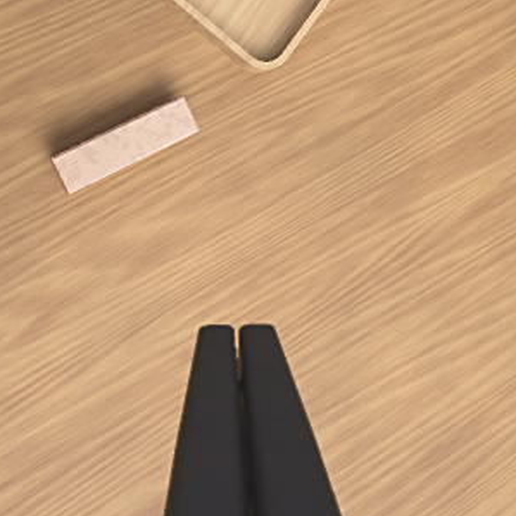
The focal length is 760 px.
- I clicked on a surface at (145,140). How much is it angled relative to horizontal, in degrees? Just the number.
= 0
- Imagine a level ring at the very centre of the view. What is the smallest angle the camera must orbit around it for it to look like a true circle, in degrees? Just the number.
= 21
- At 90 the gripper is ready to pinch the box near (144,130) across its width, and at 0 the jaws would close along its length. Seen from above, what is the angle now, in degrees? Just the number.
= 25
